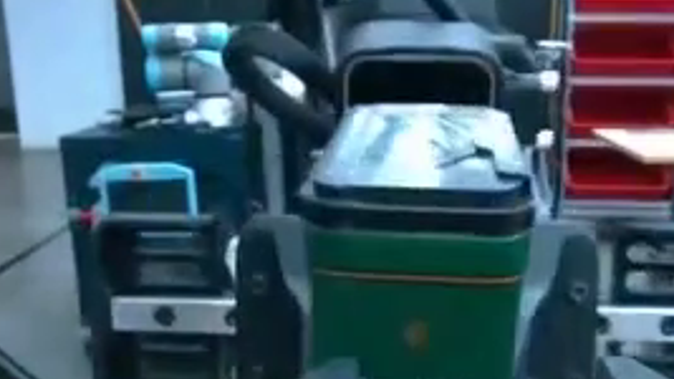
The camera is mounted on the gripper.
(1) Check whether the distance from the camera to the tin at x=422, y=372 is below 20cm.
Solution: Yes.
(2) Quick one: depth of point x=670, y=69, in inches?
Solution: 161.8in.
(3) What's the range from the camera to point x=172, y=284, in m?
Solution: 0.244m.
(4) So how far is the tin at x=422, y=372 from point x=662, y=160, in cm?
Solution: 307.3cm.
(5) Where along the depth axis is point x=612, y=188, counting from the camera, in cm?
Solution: 447.5cm.
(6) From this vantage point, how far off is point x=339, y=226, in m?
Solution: 0.106m.
